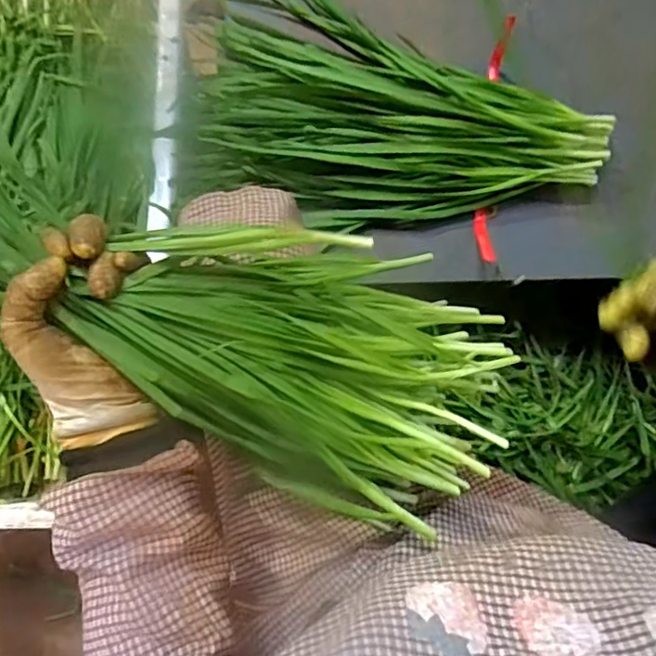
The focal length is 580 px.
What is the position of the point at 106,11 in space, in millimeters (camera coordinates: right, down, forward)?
(-271, -386, 699)

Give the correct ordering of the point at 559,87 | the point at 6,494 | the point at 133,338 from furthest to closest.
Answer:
the point at 559,87
the point at 6,494
the point at 133,338

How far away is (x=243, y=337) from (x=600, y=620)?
0.251 metres

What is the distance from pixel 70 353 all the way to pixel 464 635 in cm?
28.1

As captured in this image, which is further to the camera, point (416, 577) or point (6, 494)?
point (6, 494)

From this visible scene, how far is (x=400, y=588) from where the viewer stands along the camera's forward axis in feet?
0.964

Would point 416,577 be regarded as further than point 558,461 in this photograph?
No

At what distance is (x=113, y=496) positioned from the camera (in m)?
0.366

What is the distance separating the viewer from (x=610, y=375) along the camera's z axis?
2.589ft

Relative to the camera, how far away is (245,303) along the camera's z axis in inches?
15.35

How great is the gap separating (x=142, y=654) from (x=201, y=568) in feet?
0.192

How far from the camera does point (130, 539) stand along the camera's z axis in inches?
14.31

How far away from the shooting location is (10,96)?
0.638 meters

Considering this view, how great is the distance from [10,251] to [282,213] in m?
0.201

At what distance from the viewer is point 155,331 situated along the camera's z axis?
0.371m

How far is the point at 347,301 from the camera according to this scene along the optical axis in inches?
16.12

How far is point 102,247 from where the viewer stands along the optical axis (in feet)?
1.229

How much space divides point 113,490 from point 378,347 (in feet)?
0.634

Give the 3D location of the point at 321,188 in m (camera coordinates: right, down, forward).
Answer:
(-0.007, -0.151, 0.626)

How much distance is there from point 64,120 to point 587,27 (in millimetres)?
641

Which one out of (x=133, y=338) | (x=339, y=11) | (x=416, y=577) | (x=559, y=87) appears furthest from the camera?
(x=559, y=87)

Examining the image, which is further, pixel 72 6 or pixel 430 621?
pixel 72 6

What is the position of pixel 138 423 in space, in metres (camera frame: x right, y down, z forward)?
(-0.129, 0.065, 0.395)
